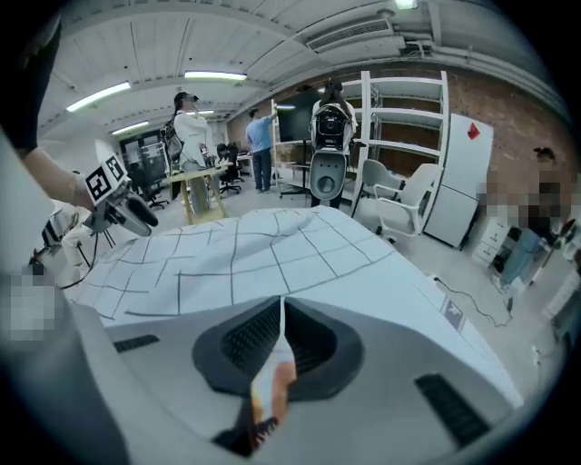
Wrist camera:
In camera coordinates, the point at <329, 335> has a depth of 6.3 cm.
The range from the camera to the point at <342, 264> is 19.5 cm.
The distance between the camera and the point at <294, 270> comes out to 19.3 cm.
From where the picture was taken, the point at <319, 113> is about 93.8 cm away.
